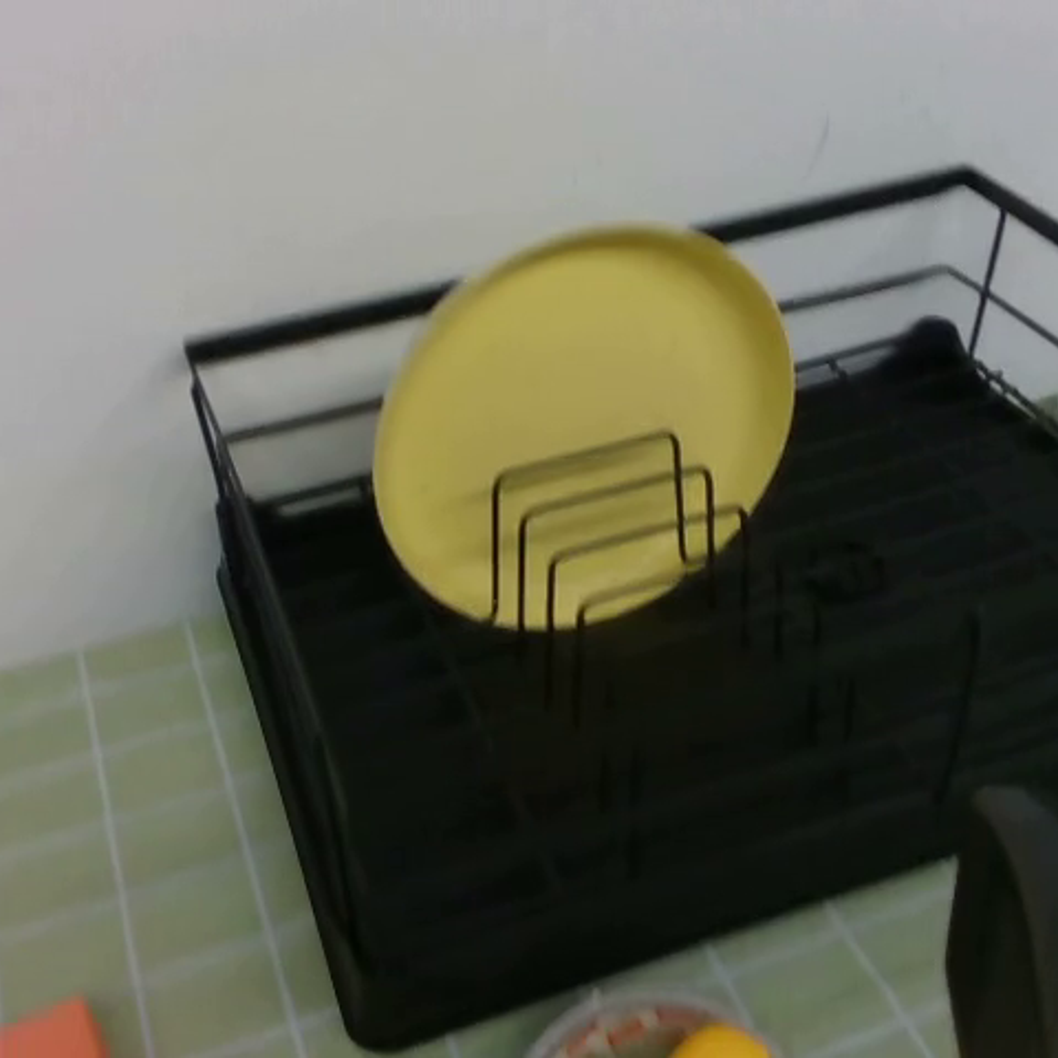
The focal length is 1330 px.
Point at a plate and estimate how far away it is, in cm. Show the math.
Location: (583, 395)
Edge pixels: (378, 511), (787, 347)
Apparent size = sqrt((787 - 378)**2 + (511 - 347)**2) = 441 px
Physical size ~ 20.0 cm
Distance = focal length * physical size / apparent size = 1330 * 20.0 / 441 = 60.3 cm
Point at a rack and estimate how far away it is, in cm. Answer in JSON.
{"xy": [351, 882], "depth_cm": 46.4}
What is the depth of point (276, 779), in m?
0.59
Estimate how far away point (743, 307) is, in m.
0.60
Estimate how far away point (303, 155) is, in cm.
60.5
